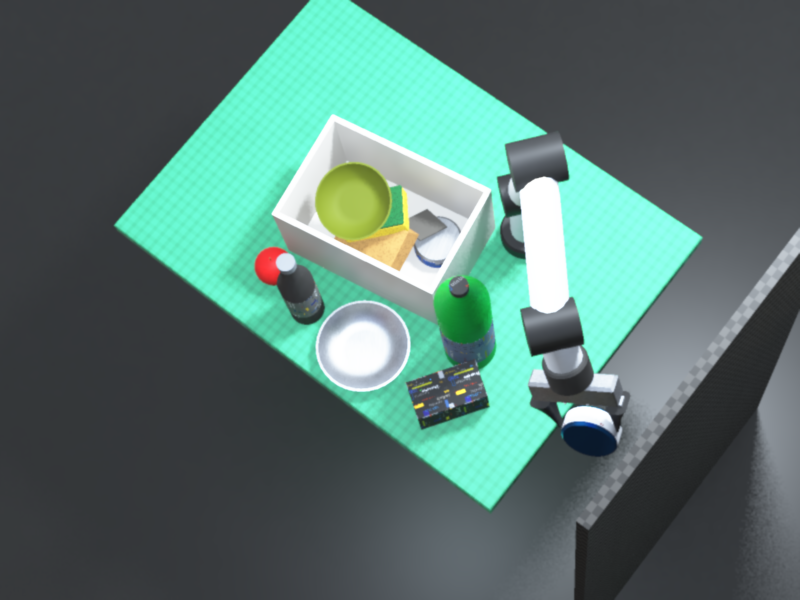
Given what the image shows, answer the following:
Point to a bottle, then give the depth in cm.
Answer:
[299,291], 263.9 cm

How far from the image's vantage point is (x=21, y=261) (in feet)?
11.953

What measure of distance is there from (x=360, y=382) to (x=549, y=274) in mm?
619

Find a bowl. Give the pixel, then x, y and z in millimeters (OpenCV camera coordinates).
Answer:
(363, 345), at (-62, 77, 2756)

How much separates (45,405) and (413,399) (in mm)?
1184

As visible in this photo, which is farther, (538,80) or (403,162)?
(538,80)

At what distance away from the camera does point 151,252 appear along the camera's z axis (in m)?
2.853

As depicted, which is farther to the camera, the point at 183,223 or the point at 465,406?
the point at 183,223

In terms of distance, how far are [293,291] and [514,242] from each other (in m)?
0.394

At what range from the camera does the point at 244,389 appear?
349.6 centimetres

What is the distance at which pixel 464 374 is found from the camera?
8.705 ft

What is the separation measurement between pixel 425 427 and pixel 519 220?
14.76 inches

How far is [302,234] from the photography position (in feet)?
8.807

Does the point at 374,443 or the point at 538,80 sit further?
the point at 538,80

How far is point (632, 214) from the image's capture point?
2.789 m

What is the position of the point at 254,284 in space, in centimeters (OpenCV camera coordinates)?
(-25.1, -2.7, 281.5)

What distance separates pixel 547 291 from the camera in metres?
2.197

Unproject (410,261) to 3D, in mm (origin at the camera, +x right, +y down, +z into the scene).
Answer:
(18, -66, 2798)

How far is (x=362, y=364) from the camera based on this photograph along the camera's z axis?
2.745 m
